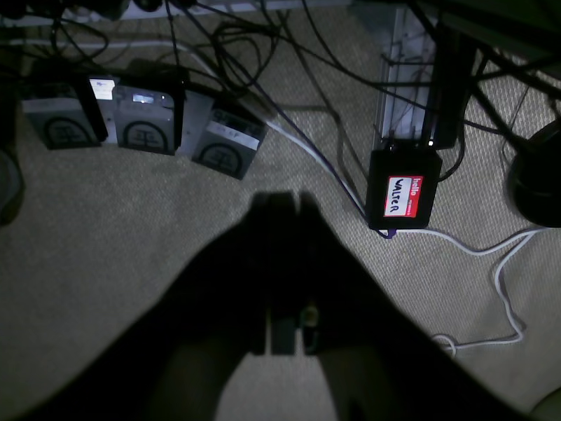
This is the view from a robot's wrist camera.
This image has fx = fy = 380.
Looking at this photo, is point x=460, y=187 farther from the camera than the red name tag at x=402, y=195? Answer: Yes
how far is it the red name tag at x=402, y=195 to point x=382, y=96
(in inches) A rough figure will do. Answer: Around 6 in
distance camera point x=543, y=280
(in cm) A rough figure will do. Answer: Around 81 cm
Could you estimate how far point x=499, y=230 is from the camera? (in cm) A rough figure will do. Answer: Around 74 cm
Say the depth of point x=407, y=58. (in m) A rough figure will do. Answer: Around 0.49 m
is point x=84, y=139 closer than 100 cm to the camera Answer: Yes
